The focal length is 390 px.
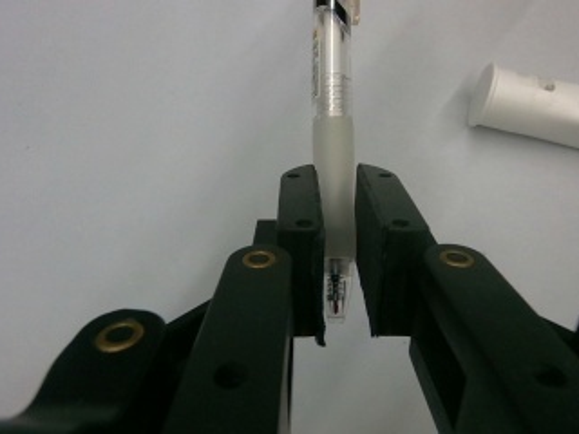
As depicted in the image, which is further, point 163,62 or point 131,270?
point 163,62

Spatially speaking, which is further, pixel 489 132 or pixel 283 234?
pixel 489 132

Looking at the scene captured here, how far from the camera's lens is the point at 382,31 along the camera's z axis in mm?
196

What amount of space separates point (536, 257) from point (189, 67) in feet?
0.600

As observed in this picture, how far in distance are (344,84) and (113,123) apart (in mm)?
137

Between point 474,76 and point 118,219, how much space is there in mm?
178

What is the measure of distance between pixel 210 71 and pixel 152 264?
9.9cm

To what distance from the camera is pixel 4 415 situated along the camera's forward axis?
15.7 cm

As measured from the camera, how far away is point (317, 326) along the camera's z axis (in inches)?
3.31

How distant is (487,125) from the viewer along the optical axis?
16.6 centimetres

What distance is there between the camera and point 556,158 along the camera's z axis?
0.167 meters

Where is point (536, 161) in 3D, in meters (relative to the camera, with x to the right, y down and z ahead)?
(0.109, -0.024, 0.168)

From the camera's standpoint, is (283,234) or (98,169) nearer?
(283,234)

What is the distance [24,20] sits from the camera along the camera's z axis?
0.723 ft

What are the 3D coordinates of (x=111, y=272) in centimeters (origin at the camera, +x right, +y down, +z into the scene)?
(-7.6, 2.4, 17.1)

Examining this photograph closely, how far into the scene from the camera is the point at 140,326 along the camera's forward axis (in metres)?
0.064

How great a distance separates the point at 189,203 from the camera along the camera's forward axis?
0.178 metres
